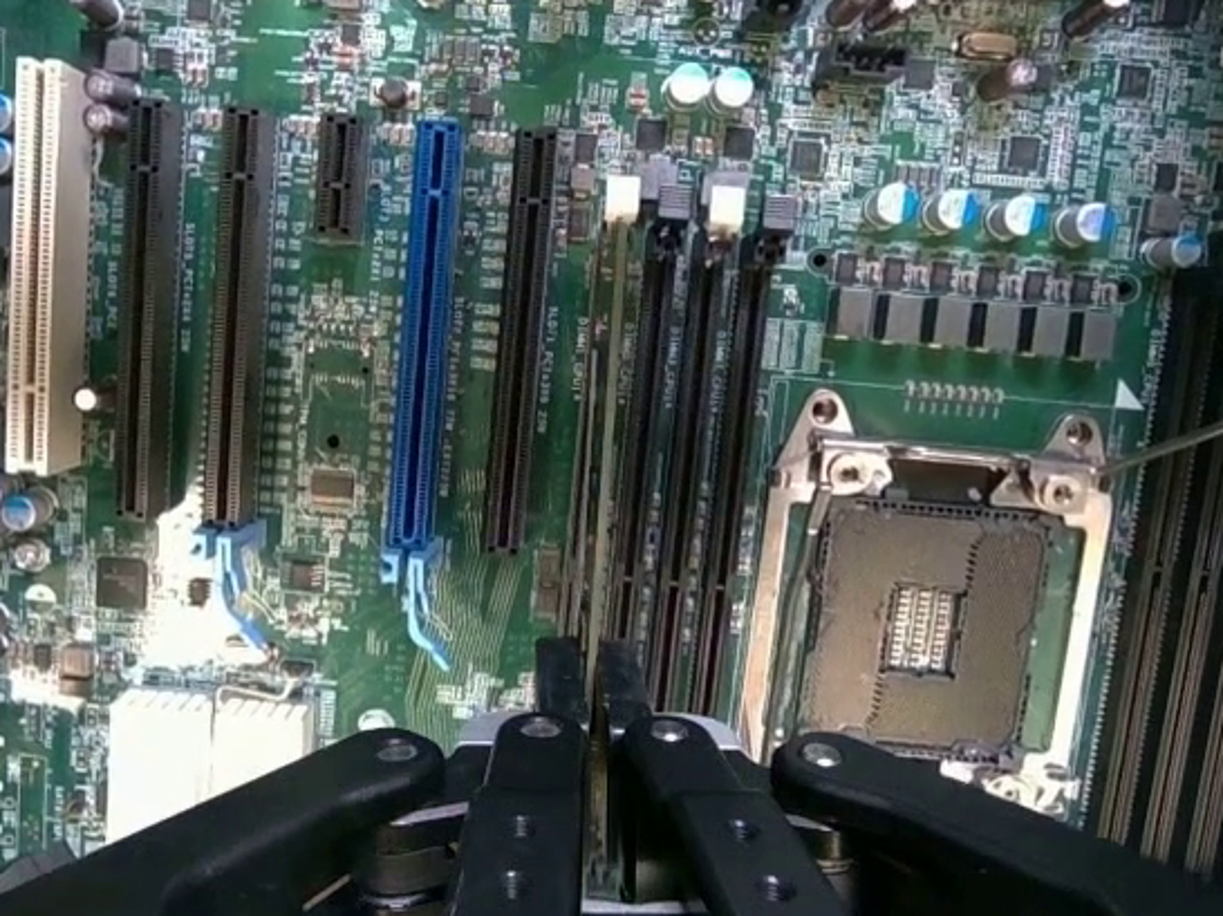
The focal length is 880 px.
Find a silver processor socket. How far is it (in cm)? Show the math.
Location: (932, 599)
Edge pixels: (758, 576), (1096, 618)
Size in pixels = √((1096 − 758)² + (618 − 576)²) = 341 px
True size ≈ 7.8 cm
Depth = focal length × true size / size in pixels = 880 × 7.8 / 341 = 20.1 cm
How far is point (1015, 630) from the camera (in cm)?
19.8
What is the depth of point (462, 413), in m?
0.198
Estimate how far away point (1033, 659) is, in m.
0.199
